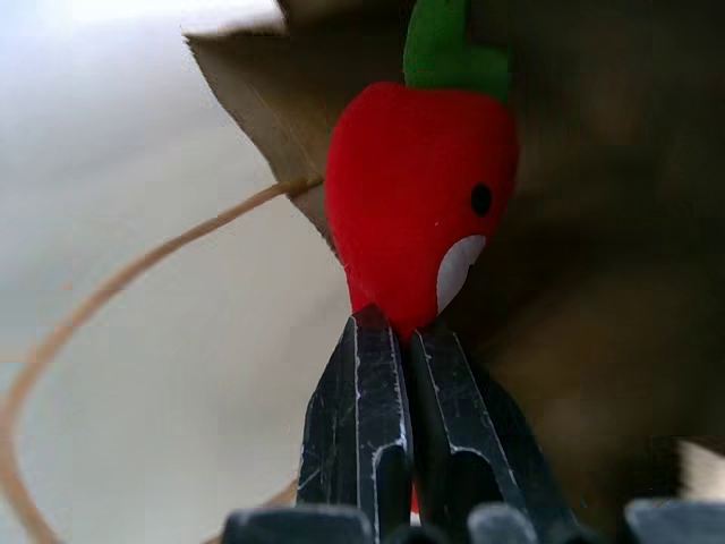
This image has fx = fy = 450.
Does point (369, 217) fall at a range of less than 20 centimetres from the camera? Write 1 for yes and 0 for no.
1
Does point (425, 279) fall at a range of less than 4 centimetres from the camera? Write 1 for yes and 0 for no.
0
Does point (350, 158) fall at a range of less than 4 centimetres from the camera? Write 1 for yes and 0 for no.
0
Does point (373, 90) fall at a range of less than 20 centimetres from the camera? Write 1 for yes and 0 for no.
1
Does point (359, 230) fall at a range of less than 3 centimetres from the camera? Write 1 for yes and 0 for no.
0
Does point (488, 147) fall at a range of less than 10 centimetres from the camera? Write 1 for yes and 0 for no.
1
